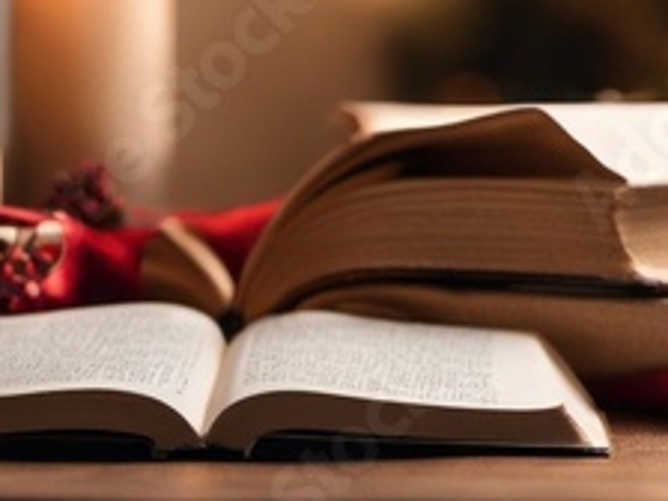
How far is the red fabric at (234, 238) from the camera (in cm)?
110.6
